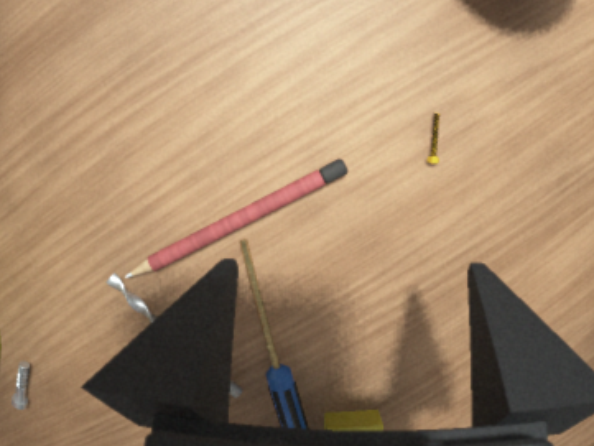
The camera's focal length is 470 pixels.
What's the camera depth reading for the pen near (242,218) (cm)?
About 18.9cm
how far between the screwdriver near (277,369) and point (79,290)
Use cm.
About 9.7cm
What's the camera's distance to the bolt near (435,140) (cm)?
About 18.8cm
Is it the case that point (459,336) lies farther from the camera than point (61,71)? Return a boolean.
True
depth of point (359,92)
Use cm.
About 18.4cm
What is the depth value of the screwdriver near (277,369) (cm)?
About 20.7cm
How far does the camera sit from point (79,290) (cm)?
About 20.3cm
